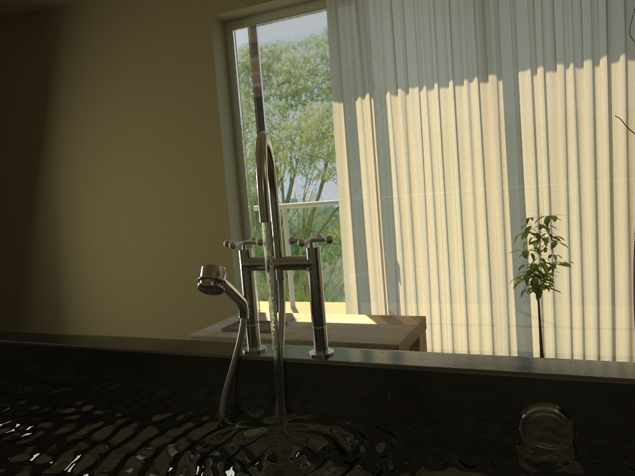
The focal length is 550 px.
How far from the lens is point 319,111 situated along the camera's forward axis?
3.63 m

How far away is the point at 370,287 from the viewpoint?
3.37 m

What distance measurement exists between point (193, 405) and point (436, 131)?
2.31m

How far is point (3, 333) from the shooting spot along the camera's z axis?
5.24 feet

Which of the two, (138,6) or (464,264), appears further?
(138,6)

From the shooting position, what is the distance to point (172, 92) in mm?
3892

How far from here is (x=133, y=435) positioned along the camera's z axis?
1093mm

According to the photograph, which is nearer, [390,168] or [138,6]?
[390,168]

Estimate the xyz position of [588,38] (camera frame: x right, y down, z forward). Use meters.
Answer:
(1.36, -0.96, 2.77)

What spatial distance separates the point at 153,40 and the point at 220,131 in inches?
33.8

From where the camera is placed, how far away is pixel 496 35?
2.93 metres

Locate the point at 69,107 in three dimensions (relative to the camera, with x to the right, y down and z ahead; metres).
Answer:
(-1.94, -0.96, 4.31)

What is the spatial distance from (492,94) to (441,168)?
1.56 ft

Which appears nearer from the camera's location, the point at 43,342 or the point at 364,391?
the point at 364,391

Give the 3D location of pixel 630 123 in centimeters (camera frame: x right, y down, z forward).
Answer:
(155, -53, 271)

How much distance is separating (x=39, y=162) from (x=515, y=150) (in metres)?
3.69

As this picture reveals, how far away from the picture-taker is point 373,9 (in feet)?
10.5

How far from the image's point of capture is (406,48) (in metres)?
3.14

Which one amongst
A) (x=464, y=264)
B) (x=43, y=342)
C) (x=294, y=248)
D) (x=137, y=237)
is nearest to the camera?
(x=43, y=342)

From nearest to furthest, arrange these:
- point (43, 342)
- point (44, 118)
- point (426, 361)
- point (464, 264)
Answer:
1. point (426, 361)
2. point (43, 342)
3. point (464, 264)
4. point (44, 118)

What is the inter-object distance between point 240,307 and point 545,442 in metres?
0.63

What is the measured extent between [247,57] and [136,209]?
4.57 feet

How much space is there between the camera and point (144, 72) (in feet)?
13.0
